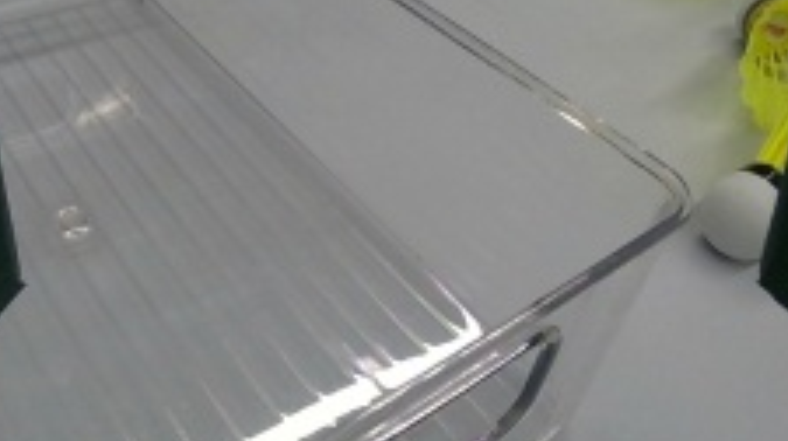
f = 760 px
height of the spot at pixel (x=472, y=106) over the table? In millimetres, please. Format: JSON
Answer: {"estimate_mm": 64}
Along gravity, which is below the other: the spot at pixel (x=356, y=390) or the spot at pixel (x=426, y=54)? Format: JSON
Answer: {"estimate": "spot at pixel (x=356, y=390)"}
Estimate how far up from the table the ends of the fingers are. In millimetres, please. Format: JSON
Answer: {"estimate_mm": 96}
